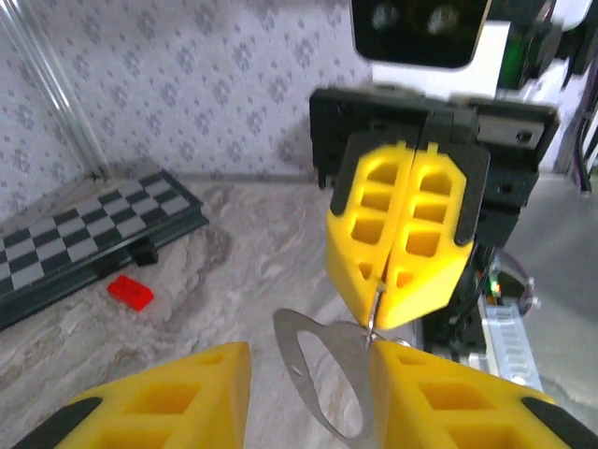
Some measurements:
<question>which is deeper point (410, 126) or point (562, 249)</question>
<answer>point (562, 249)</answer>
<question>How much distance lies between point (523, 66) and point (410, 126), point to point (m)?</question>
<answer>0.139</answer>
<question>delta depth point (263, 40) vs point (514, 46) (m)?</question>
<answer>0.429</answer>
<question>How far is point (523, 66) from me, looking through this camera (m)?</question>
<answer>0.228</answer>
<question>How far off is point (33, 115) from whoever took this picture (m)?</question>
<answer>0.739</answer>
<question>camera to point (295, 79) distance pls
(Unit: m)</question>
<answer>0.678</answer>
